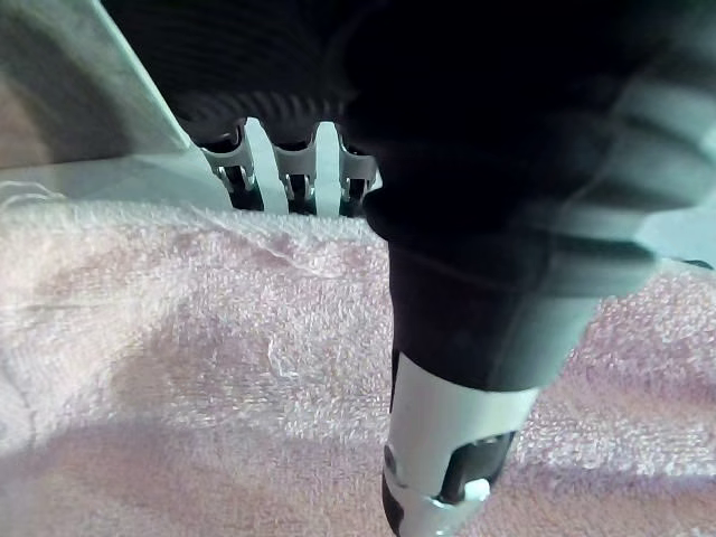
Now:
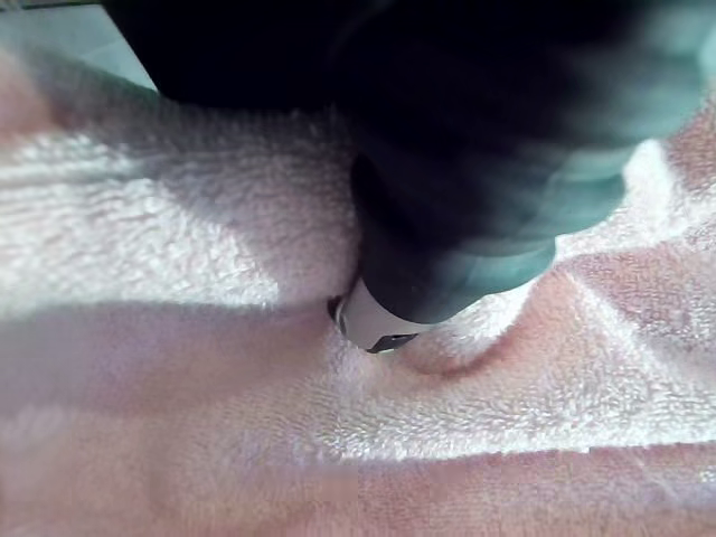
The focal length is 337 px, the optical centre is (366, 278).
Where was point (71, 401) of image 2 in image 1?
out of view
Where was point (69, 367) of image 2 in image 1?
out of view
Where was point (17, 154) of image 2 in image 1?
out of view
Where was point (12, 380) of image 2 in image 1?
out of view
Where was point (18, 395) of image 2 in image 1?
out of view
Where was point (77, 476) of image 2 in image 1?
out of view
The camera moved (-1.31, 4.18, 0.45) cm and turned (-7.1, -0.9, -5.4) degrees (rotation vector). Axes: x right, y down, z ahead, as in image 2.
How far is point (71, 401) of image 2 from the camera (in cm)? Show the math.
Same point in image 1: out of view, so can't triangulate
Depth: about 13.2 cm
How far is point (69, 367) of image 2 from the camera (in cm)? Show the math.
Same point in image 1: out of view, so can't triangulate
Depth: about 12.9 cm
